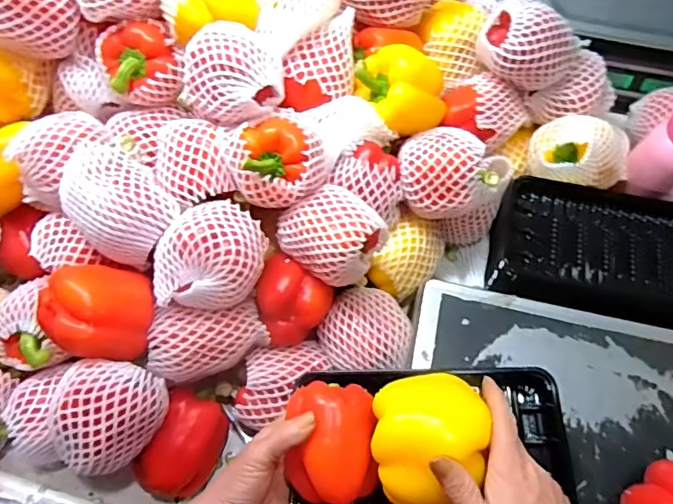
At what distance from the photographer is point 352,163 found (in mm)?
547

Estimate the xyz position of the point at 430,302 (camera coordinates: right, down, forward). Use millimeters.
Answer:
(99, 54, 538)

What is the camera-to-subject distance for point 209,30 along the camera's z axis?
492 mm

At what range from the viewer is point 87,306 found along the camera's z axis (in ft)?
1.503

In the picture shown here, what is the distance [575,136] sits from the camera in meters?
0.564

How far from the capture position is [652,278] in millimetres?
563

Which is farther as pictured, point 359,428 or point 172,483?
point 172,483

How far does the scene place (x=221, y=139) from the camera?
0.509m

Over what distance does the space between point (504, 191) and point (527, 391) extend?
0.249 metres

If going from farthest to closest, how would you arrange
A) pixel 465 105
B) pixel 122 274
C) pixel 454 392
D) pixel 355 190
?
pixel 465 105 → pixel 355 190 → pixel 122 274 → pixel 454 392

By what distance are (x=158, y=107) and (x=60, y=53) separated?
0.119 meters

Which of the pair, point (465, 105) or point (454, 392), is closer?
point (454, 392)

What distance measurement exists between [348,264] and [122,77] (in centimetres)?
30.7

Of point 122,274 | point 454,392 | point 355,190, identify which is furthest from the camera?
point 355,190

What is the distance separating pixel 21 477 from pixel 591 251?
689 mm

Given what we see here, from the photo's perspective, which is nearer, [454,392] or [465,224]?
[454,392]

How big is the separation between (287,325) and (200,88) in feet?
0.823

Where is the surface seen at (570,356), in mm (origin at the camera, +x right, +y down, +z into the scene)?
(236, 105, 515)

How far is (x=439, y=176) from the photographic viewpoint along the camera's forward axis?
530 mm

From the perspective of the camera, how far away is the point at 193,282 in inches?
18.45

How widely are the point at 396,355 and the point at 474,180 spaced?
20.0cm

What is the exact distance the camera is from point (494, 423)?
395mm

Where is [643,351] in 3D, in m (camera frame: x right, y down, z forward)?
(0.311, 0.101, 0.517)
